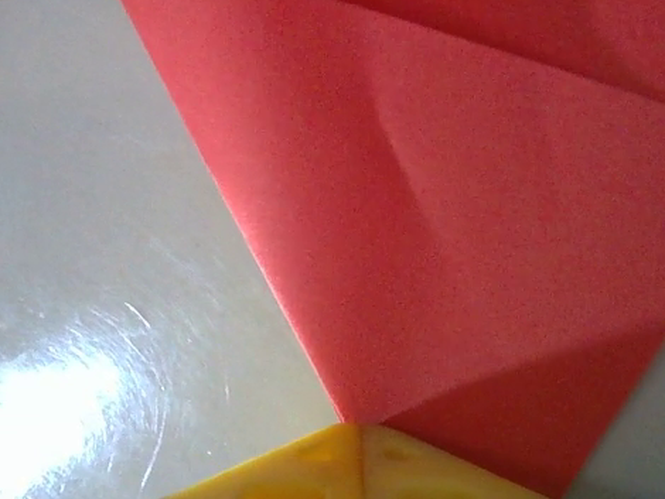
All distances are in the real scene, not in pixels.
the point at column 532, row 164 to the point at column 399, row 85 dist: 1.9 cm
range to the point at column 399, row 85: 7.0 cm
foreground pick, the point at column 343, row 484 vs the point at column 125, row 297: the point at column 343, row 484
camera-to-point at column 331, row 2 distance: 7.2 cm
